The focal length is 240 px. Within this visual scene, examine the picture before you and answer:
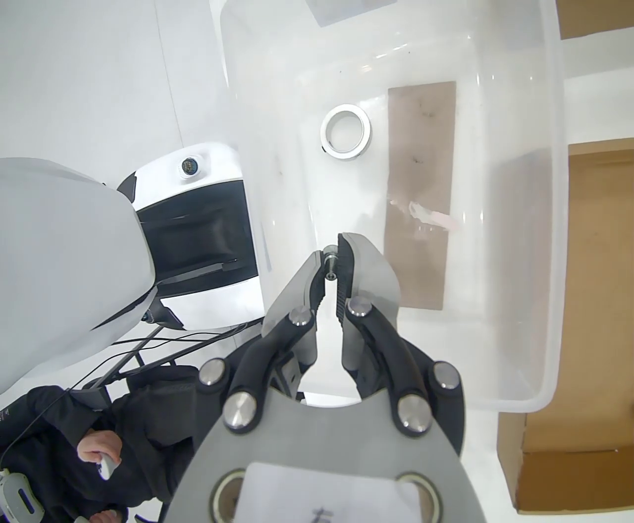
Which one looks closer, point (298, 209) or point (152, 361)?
point (298, 209)

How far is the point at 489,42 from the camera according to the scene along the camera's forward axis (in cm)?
18.5

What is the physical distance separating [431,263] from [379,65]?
0.194 m

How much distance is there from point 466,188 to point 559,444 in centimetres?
29.8

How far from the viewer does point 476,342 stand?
0.241 metres

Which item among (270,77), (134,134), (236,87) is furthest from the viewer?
(134,134)

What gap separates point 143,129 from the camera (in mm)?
1073

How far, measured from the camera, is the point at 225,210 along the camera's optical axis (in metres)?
0.733

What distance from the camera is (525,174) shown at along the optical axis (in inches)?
6.38

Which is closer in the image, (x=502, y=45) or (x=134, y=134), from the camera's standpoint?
(x=502, y=45)

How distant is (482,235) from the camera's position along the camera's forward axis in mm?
222

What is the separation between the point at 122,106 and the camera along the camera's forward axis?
107.9 centimetres

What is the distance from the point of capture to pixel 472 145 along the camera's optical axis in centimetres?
21.0

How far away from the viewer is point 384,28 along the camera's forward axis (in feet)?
0.674

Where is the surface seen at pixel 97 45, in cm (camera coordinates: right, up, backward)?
(-117.1, 105.2, -104.4)

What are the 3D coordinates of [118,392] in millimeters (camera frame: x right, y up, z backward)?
(-835, -565, -875)

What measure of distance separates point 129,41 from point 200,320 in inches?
53.43

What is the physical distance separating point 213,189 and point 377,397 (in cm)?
74.8

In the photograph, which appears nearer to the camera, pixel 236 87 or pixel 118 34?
pixel 236 87

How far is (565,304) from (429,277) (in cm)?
12.2

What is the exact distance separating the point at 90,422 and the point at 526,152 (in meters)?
1.043

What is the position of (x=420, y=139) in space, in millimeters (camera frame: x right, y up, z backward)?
(88, 104, -219)

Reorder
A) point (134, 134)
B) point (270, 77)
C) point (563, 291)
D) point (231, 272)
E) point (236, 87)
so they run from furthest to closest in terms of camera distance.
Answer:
point (134, 134) → point (231, 272) → point (270, 77) → point (236, 87) → point (563, 291)
